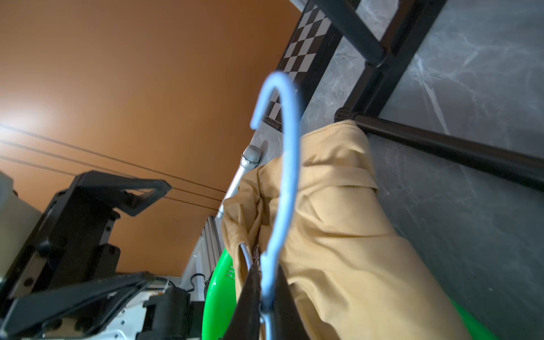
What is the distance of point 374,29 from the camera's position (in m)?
0.315

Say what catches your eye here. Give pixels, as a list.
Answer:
- pale-blue wire hanger (286, 176)

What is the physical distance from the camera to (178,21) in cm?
47.4

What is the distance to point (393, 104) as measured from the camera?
0.816 ft

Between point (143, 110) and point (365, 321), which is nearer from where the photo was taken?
point (365, 321)

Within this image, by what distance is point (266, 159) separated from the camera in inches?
19.12

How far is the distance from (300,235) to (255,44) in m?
0.565

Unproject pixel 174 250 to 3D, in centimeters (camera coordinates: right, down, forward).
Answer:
(-34.2, 29.3, 70.8)

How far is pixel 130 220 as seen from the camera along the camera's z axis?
0.607m

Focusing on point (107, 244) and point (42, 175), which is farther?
point (42, 175)

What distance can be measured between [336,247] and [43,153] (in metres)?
0.697

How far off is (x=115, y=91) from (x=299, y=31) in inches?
18.82

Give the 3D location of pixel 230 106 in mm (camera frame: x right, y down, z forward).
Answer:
(-112, -172, 592)

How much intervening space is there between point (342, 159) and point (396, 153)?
130 millimetres

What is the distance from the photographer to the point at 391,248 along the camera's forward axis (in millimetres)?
101

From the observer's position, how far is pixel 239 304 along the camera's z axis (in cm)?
6.9

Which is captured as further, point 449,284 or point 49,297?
point 449,284

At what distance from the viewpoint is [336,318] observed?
117 millimetres
